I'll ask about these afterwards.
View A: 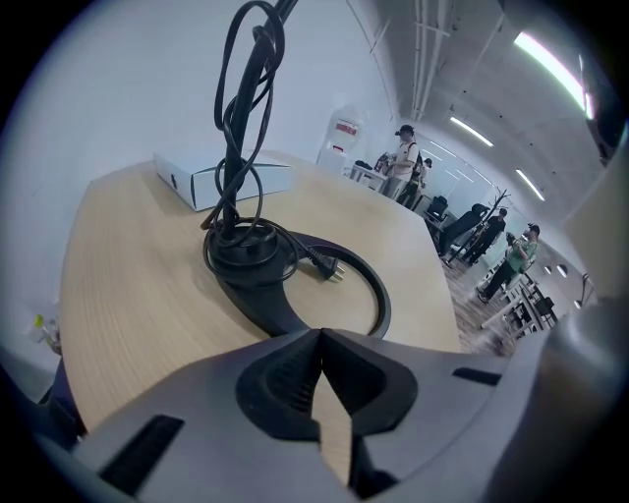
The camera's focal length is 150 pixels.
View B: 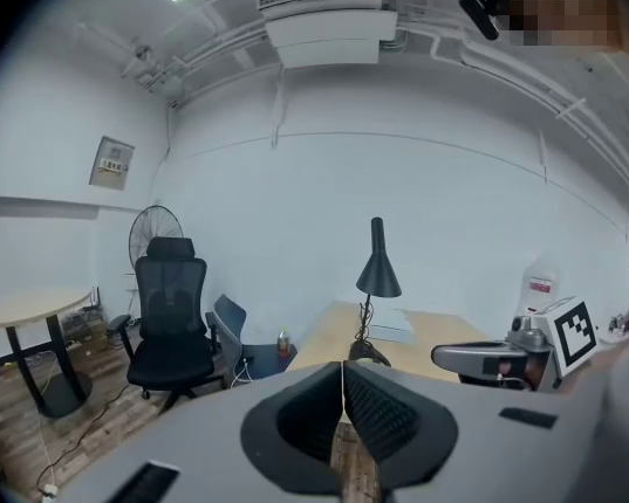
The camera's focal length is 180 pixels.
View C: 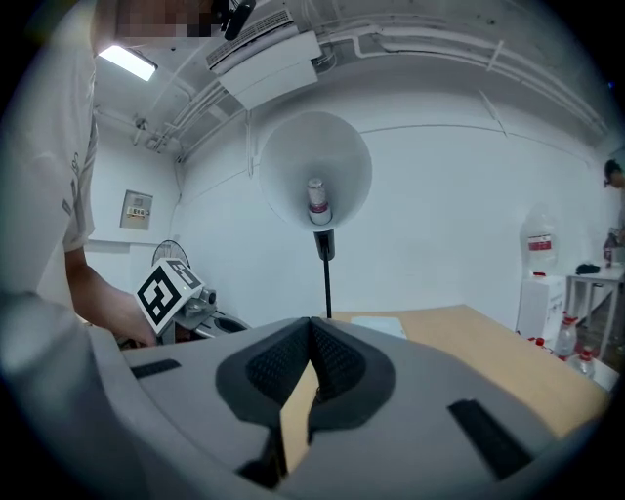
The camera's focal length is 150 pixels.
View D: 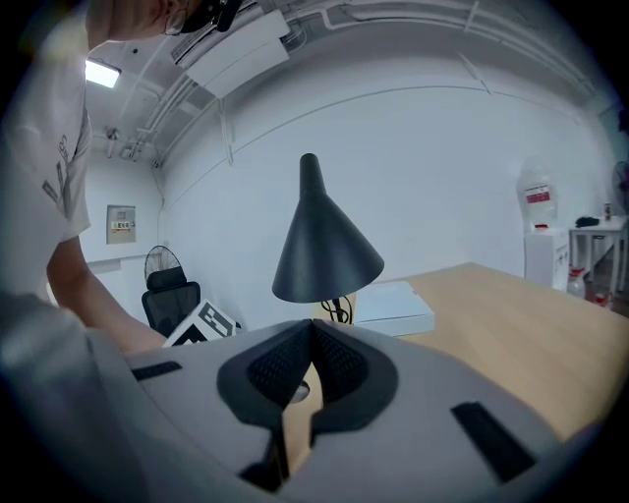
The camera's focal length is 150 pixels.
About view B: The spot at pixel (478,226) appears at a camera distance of 1.0 metres.
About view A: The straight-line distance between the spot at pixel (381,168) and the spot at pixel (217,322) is 2.7 metres.
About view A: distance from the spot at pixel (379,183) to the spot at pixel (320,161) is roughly 1.1 metres
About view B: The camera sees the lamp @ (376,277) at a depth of 0.5 metres.
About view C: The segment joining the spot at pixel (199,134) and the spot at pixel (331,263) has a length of 2.8 metres.
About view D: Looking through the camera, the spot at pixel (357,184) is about 0.9 metres away.
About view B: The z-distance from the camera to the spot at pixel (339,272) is 1.3 metres.
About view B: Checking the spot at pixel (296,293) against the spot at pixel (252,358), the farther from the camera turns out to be the spot at pixel (296,293).
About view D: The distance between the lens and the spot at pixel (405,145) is 0.8 metres.
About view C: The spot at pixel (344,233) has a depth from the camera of 1.0 metres.
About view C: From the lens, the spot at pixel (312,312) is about 1.1 metres away.
